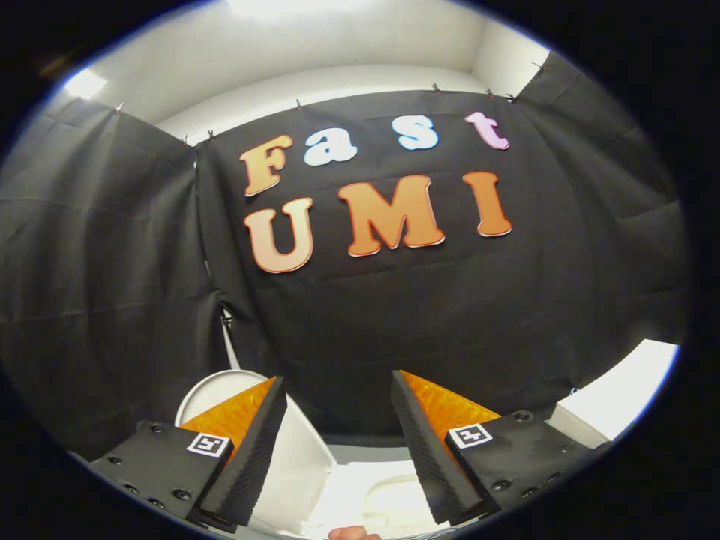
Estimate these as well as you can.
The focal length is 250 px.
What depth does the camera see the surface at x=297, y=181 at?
Around 1.010 meters.
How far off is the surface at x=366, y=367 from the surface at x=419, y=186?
Just about 0.905 meters.
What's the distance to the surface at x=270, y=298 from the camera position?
That's 1.060 meters.
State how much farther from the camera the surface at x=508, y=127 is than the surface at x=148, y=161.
I'd say 0.216 meters.
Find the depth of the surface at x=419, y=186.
It's roughly 0.939 meters from the lens.
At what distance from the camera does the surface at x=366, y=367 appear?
Estimated at 0.989 meters.
